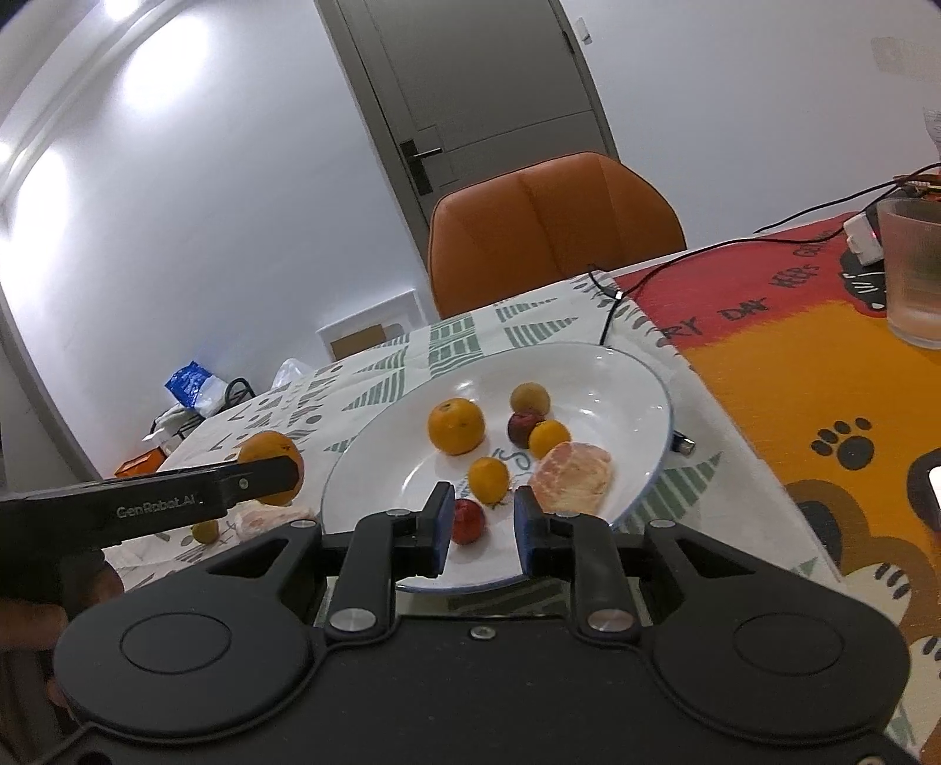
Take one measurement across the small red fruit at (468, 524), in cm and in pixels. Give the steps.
Real size ≈ 2.3 cm
Endpoints: (466, 544), (471, 500)
Apparent size = √((471 - 466)² + (544 - 500)²) = 44 px
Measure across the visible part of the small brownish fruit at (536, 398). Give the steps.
Real size ≈ 2.6 cm
Endpoints: (511, 395), (550, 401)
Apparent size = √((550 - 511)² + (401 - 395)²) = 39 px
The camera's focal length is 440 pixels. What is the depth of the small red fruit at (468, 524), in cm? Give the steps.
Distance from the camera = focal length × real size / apparent size = 440 × 2.3 / 44 = 23.0 cm
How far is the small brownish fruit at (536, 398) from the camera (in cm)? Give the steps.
Distance from the camera = focal length × real size / apparent size = 440 × 2.6 / 39 = 29.3 cm
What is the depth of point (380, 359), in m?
0.516
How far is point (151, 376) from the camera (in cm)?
180.5
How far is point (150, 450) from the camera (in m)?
1.947
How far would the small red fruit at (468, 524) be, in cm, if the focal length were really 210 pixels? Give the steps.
Distance from the camera = focal length × real size / apparent size = 210 × 2.3 / 44 = 11.0 cm
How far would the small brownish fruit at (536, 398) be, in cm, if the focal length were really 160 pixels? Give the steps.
Distance from the camera = focal length × real size / apparent size = 160 × 2.6 / 39 = 10.7 cm
